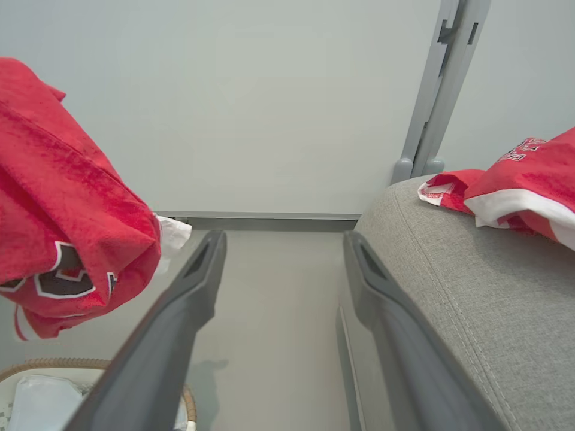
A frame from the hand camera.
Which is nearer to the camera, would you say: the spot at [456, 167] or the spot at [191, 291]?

spot at [191, 291]

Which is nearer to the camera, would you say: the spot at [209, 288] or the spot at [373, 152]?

spot at [209, 288]

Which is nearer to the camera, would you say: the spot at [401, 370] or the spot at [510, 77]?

spot at [401, 370]

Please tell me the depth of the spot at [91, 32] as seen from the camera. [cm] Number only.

50.1

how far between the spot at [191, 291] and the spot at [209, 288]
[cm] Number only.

0.8

